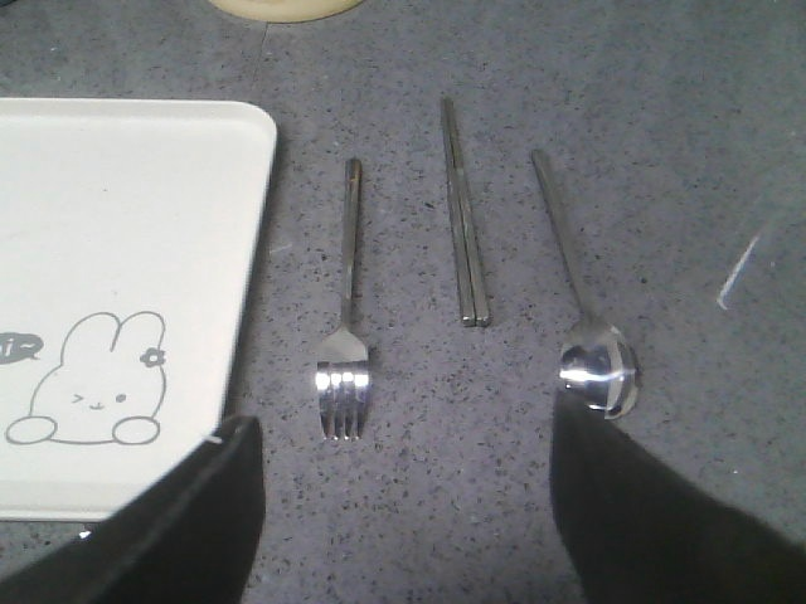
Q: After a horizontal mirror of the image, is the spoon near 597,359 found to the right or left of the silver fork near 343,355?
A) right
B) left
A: B
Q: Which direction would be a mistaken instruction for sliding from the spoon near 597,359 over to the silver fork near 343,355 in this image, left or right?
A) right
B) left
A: A
